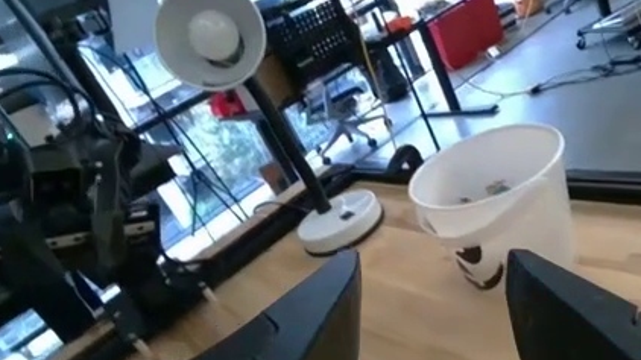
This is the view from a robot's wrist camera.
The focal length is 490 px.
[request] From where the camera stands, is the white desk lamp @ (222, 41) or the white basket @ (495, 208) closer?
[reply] I'd say the white basket.
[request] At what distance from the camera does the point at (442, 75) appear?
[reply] I'd say 3402 mm.
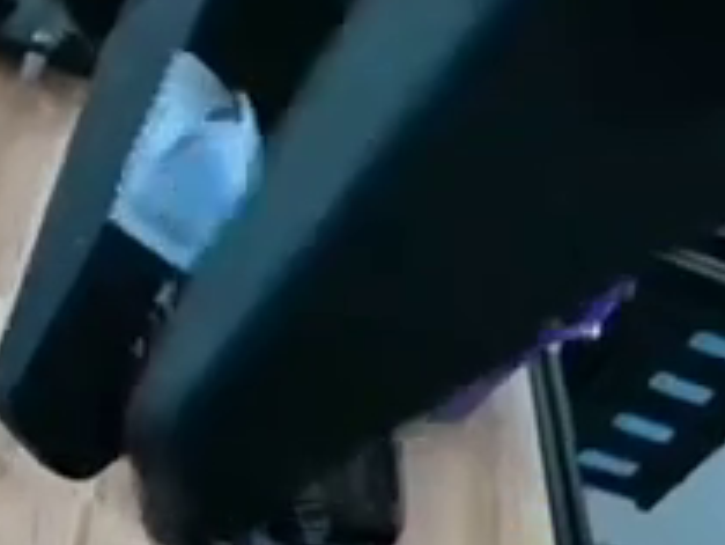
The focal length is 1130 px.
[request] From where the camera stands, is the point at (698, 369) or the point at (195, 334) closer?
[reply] I'd say the point at (195, 334).
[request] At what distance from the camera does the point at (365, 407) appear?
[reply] I'd say 82 mm.
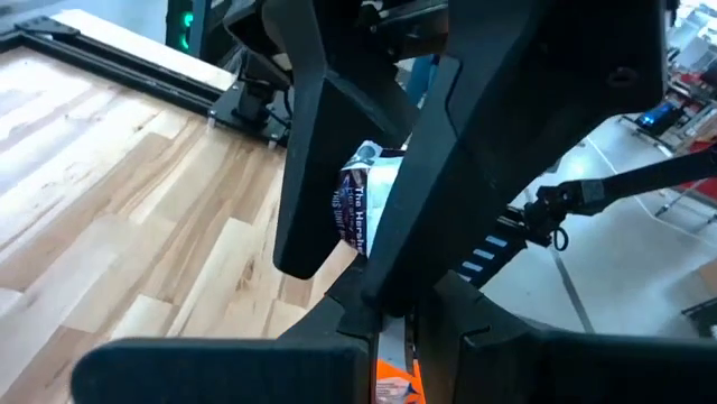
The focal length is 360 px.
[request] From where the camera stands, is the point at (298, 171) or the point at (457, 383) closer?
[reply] I'd say the point at (457, 383).
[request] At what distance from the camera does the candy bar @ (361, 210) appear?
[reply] I'd say 92 mm.
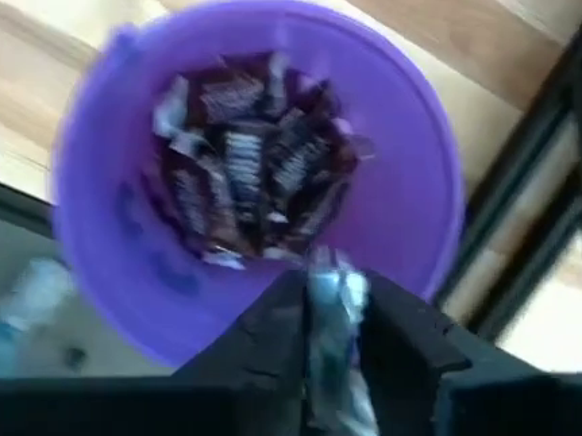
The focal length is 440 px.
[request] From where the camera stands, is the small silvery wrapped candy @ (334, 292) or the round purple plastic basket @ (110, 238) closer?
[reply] I'd say the small silvery wrapped candy.
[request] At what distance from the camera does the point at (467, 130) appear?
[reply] I'd say 278 mm.
